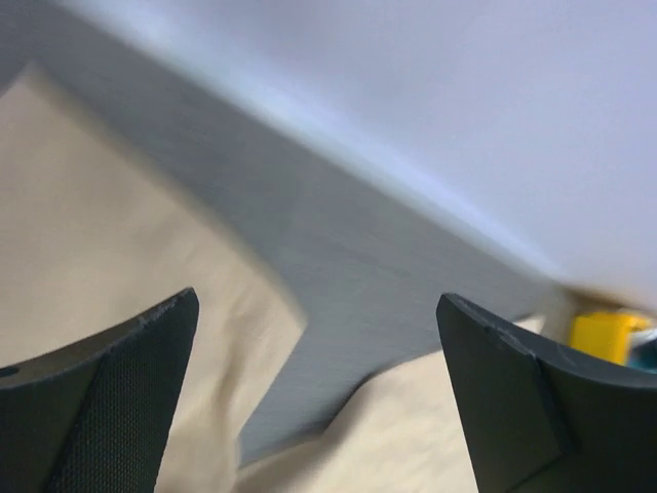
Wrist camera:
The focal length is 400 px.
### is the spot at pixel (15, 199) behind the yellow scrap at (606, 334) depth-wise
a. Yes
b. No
b

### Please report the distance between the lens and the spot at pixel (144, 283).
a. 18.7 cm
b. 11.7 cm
a

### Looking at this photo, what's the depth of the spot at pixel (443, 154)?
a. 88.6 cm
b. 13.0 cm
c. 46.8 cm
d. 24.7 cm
d

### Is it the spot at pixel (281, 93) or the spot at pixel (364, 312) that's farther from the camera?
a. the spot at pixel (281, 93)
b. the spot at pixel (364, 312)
b

